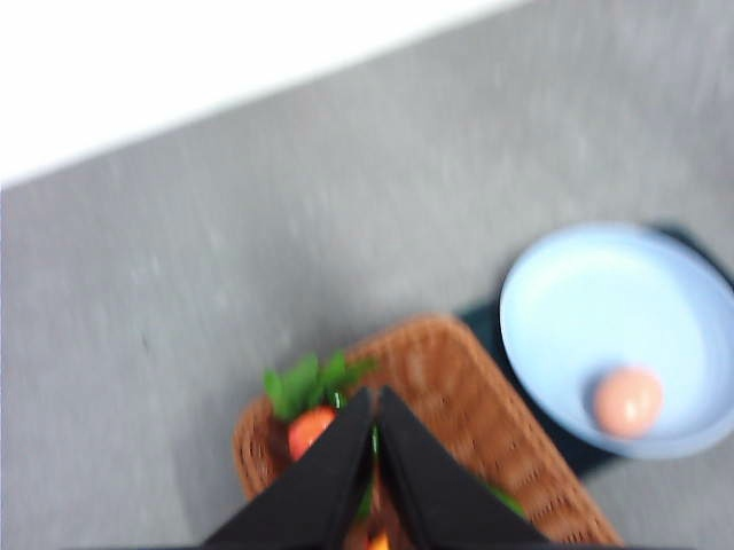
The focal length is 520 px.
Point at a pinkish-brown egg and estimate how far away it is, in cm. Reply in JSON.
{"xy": [627, 400], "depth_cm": 40.0}
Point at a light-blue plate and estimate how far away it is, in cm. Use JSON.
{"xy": [602, 297], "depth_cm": 49.2}
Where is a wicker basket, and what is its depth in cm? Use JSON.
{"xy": [431, 360], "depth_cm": 43.5}
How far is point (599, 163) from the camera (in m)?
0.59
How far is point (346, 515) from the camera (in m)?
0.08
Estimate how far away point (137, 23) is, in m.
0.55
